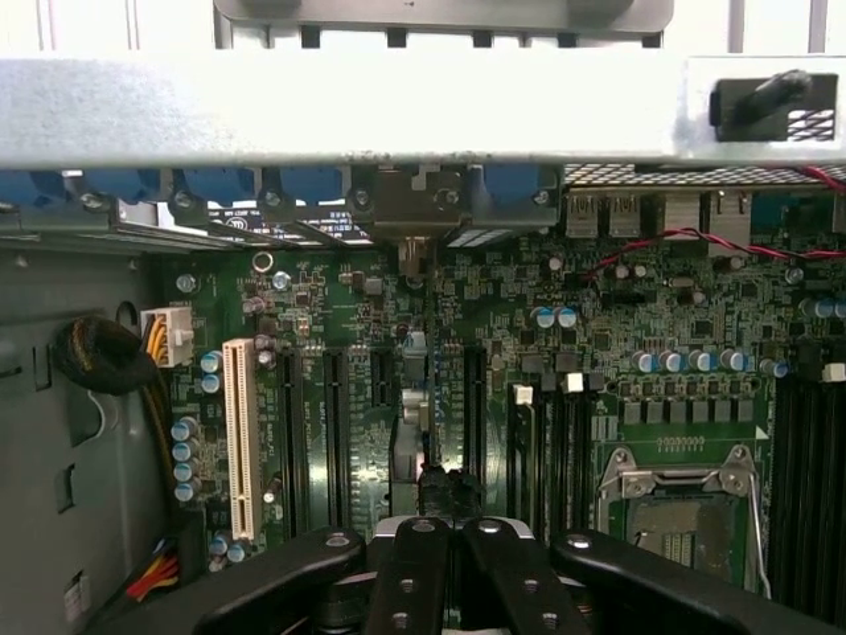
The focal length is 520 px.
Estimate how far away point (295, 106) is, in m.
0.08
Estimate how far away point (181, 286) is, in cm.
22.6
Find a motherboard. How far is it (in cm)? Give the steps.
Location: (603, 397)
Endpoints: (171, 383), (777, 409)
Size in pixels = sqrt((777 - 171)^2 + (409 - 383)^2) = 607 px
Actual size: about 27.6 cm
Depth = focal length * actual size / size in pixels = 520 * 27.6 / 607 = 23.6 cm
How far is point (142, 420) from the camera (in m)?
0.22
